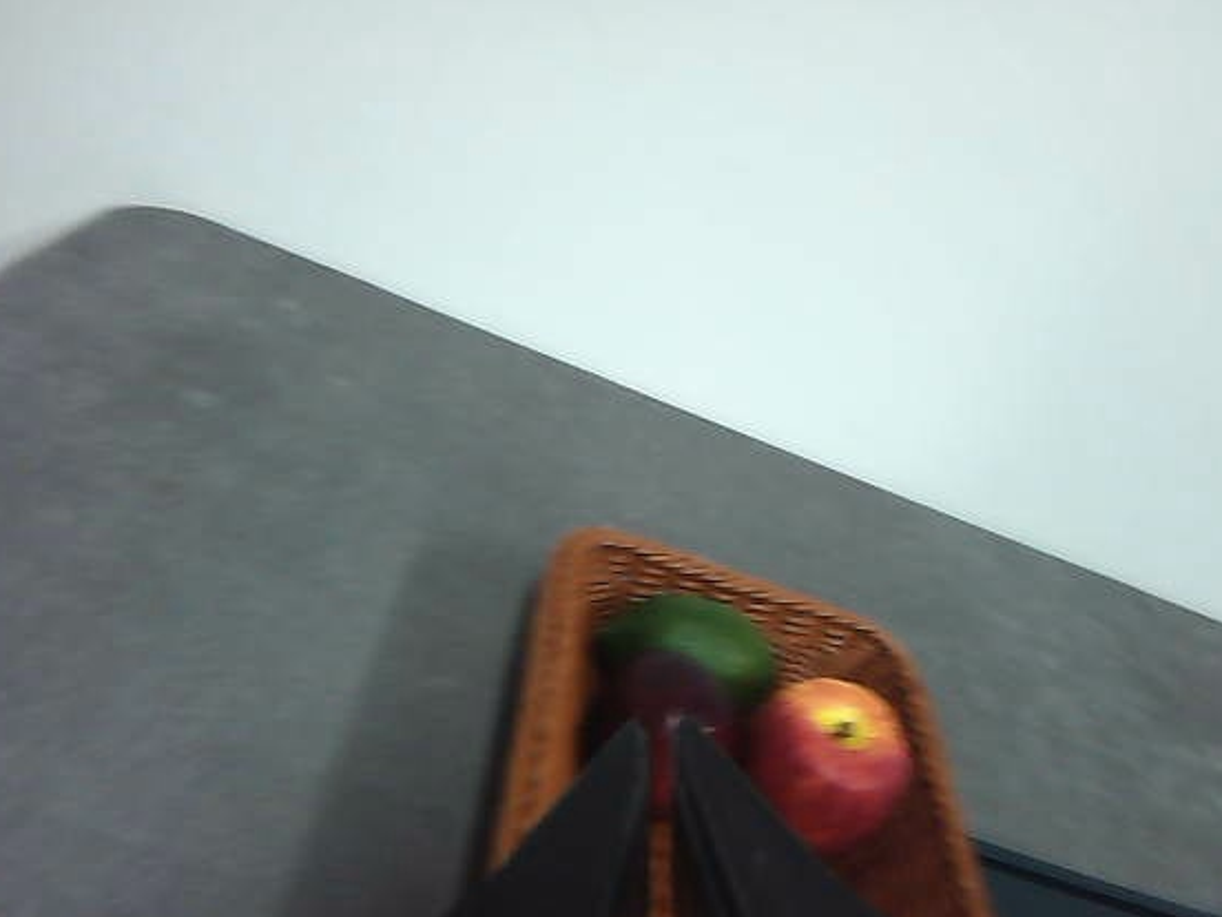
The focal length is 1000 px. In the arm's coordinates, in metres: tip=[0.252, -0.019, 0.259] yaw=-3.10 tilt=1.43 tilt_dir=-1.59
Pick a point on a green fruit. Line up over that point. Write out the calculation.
Green fruit: at (694, 634)
Going straight down, the gripper lands: below the picture
Gap right in the picture ≈ 0.083 m
Gap up in the picture ≈ 0.271 m
Picture right, in the arm's axes = (cos(yaw), sin(yaw)) = (cos(-3.10), sin(-3.10)) = (-0.999, -0.042)
Picture up, in the arm's axes = (-sin(yaw), cos(yaw)) = (0.042, -0.999)
Move = gap right * picture right + gap up * picture up = 0.083 * (-0.999, -0.042) + 0.271 * (0.042, -0.999) = (-0.072, -0.274) m
Goal = tip + move = (0.252, -0.019) + (-0.072, -0.274) = (0.180, -0.293) m
Length of the move = sqrt((-0.072)^2 + (-0.274)^2) = 0.283 m
Already lined up (within 0.02 m)? 0.283 >= 0.02, so no
